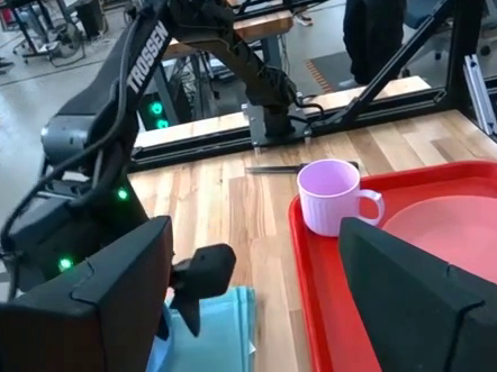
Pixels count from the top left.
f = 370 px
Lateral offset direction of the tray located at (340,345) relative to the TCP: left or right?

right

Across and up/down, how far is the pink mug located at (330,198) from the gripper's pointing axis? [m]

0.128m right / 0.149m down

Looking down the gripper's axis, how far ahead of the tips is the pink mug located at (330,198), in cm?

36.5cm

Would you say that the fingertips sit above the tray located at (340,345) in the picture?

yes

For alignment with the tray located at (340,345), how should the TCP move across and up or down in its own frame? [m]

0.119m right / 0.278m down

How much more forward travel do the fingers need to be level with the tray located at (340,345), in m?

0.232m

